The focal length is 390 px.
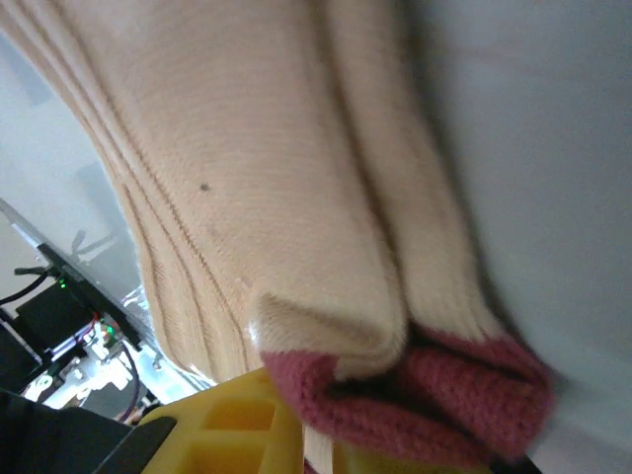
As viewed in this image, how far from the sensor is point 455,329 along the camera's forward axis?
0.06 metres

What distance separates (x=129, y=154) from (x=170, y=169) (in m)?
0.01

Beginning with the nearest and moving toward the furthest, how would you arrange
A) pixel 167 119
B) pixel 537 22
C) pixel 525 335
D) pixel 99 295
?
pixel 537 22, pixel 525 335, pixel 167 119, pixel 99 295

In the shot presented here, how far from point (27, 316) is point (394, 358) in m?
0.47

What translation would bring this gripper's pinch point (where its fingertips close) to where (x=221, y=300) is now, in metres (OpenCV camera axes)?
(-0.025, -0.017, 0.005)

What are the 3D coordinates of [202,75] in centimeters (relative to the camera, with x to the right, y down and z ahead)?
(-1.8, -2.7, 6.4)

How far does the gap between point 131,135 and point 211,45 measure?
0.04m

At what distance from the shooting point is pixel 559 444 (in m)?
0.07

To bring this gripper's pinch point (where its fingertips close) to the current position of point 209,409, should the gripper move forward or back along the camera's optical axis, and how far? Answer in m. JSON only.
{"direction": "back", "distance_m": 0.026}

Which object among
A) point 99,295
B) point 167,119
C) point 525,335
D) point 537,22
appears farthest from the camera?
point 99,295

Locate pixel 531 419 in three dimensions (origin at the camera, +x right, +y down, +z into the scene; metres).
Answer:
(0.032, 0.027, 0.057)

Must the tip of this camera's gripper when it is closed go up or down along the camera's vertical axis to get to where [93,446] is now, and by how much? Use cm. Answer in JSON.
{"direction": "down", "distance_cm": 3.6}

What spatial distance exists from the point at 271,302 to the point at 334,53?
5.1 centimetres

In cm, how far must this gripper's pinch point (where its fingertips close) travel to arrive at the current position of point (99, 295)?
38.9

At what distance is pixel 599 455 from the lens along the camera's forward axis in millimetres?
60

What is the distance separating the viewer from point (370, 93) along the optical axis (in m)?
0.05

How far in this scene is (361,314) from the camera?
0.222 ft

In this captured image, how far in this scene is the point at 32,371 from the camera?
387 millimetres

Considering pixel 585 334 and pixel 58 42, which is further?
pixel 58 42

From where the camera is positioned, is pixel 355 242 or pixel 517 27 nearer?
pixel 517 27

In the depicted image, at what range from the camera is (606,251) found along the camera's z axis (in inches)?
1.65

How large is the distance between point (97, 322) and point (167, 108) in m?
0.45

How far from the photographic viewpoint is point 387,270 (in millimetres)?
62

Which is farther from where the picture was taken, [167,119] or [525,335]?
[167,119]

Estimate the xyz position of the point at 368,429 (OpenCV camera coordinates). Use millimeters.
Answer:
(9, 30, 60)

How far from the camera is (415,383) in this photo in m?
0.07

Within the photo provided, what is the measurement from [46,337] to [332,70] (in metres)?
0.48
